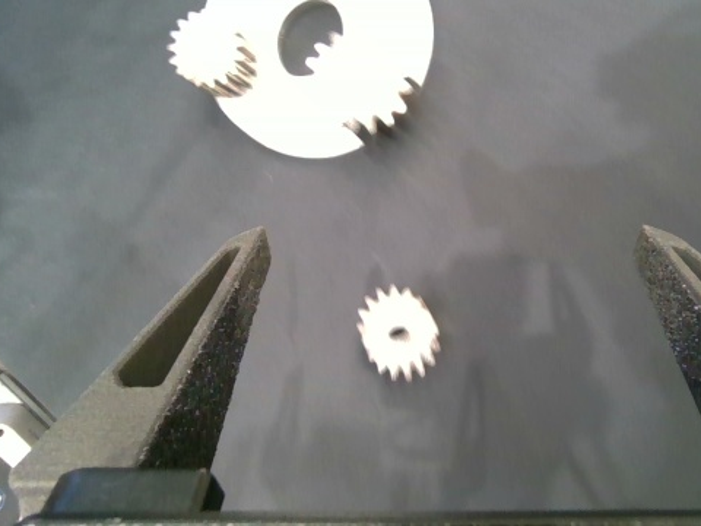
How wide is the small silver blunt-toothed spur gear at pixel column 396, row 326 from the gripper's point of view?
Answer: approx. 4.0 cm
